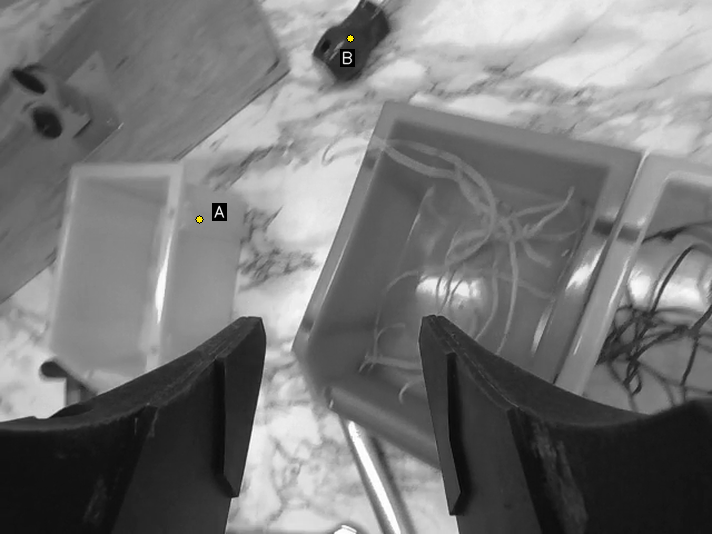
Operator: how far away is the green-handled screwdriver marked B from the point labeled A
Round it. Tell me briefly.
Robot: Around 0.16 metres.
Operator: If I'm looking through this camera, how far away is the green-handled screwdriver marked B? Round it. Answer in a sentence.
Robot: The depth is 0.30 metres.
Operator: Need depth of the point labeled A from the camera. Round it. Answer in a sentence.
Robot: That's 0.30 metres.
